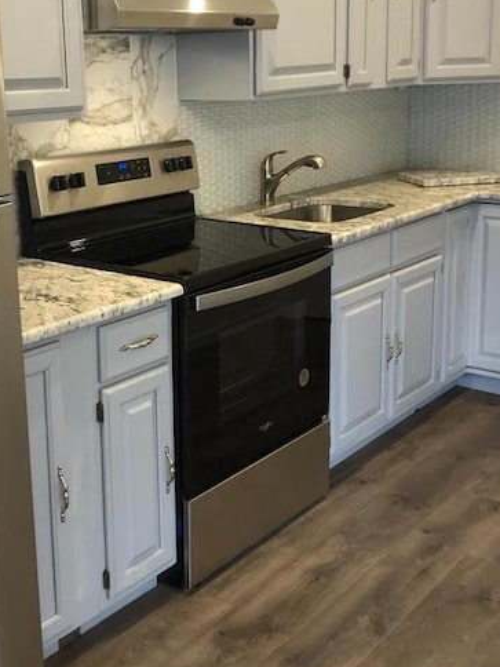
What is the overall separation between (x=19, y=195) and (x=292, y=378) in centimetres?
99

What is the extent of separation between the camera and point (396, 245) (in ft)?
11.3

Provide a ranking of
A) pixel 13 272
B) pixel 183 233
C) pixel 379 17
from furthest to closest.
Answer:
pixel 379 17 → pixel 183 233 → pixel 13 272

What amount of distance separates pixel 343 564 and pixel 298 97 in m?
1.80

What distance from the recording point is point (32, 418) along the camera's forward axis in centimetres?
205

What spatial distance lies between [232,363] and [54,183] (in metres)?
0.72

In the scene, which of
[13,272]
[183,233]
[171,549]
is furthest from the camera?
[183,233]

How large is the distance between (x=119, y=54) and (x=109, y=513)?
4.77ft

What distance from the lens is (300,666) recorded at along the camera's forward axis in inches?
92.7

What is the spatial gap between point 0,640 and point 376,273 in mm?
1965

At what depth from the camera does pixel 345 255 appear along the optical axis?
123 inches

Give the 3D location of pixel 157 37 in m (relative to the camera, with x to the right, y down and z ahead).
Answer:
(-0.31, -0.98, 3.04)

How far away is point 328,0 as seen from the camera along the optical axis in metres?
3.26

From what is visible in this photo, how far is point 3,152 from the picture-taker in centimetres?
163

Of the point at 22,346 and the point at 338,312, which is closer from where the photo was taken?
the point at 22,346

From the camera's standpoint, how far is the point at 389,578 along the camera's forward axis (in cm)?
274

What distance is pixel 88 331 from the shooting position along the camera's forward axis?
2176 mm

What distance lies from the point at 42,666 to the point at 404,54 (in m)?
2.79

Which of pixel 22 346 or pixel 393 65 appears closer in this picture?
pixel 22 346

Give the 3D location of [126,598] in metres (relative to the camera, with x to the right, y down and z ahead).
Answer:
(-0.33, 0.70, 2.52)

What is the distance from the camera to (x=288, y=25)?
10.2 ft

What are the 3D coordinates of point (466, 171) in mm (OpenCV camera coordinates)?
(1022, -768, 4452)

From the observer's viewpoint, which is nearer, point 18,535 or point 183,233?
point 18,535
